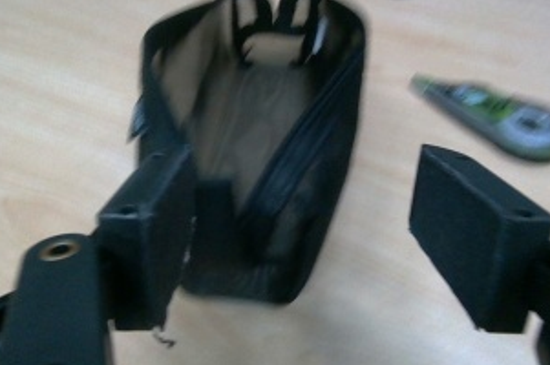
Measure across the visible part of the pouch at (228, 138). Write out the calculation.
True span ≈ 9.0 cm
Edges: (134, 128), (350, 152)
Span in pixels = sqrt((350 - 134)^2 + (152 - 128)^2) = 217 px
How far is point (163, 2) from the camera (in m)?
0.391
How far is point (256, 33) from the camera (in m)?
0.294
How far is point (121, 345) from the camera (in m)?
0.161
